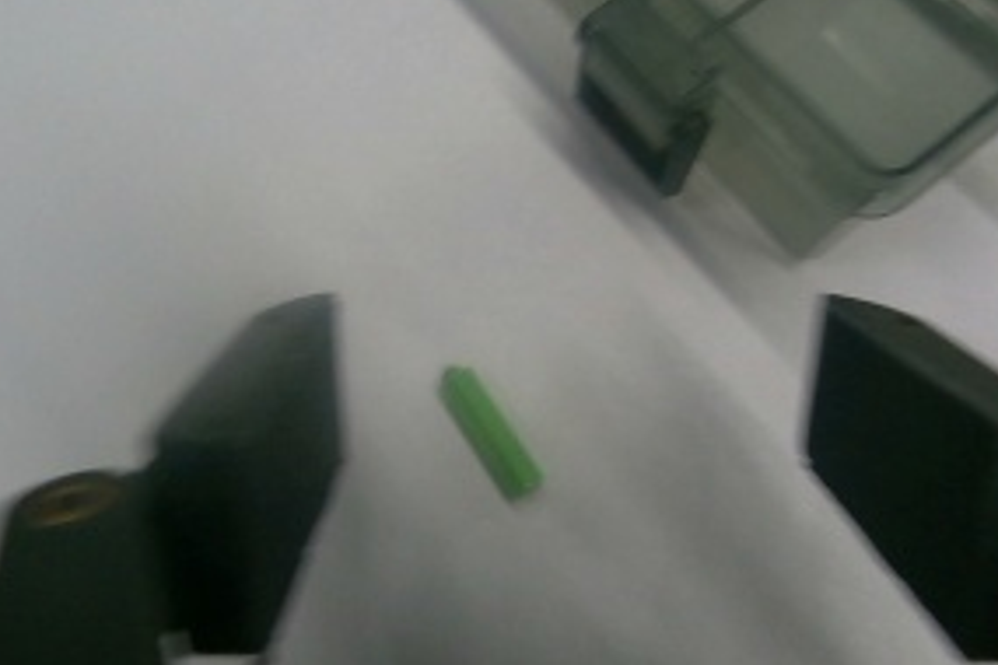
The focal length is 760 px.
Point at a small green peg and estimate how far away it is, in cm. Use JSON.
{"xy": [491, 435], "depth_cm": 13.3}
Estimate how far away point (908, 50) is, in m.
0.144
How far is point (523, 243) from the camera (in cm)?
14.5
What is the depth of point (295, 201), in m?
0.152
